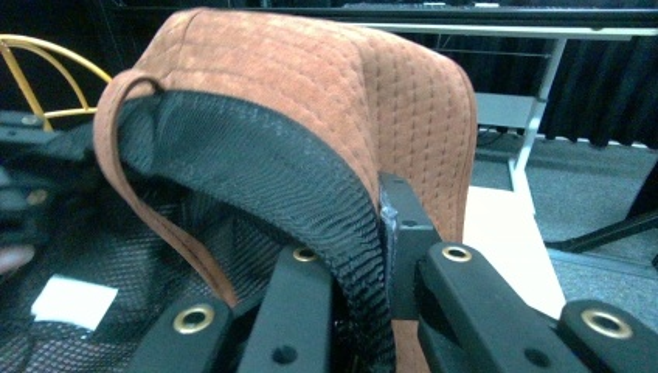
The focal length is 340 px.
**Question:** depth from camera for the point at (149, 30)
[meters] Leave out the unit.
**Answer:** 1.32

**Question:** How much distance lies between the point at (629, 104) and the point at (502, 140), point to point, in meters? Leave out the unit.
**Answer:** 0.63

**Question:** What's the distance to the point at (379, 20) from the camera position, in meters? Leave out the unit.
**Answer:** 1.06

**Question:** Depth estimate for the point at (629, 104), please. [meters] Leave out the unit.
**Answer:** 1.79

